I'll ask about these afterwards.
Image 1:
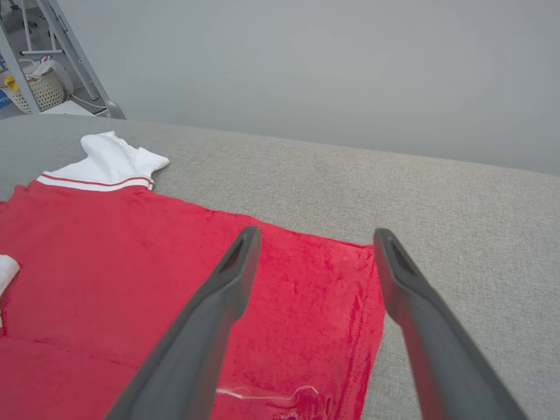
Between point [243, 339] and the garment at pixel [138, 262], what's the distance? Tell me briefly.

119 millimeters or so.

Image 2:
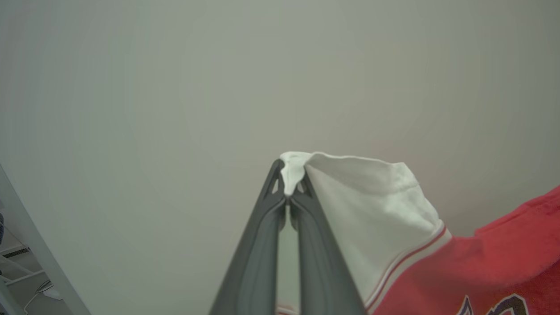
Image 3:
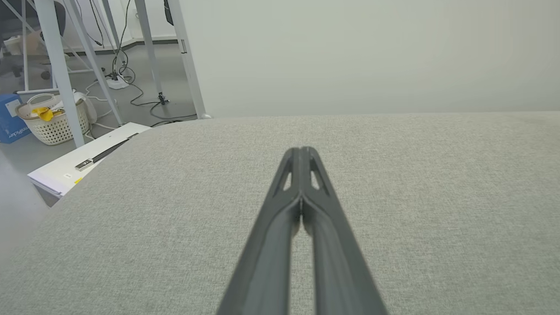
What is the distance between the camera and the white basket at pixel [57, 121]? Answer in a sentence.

The white basket at pixel [57, 121] sits about 1016 millimeters away.

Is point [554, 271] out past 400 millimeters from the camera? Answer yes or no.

no

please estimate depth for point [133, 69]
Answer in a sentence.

The camera is 1976 millimeters from point [133, 69].

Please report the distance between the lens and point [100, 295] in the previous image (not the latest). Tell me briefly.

About 306 millimeters from the camera.

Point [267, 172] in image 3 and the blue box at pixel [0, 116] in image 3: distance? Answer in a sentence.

I get 1306 millimeters.

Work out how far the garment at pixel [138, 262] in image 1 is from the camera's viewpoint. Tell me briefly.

Maybe 261 millimeters.

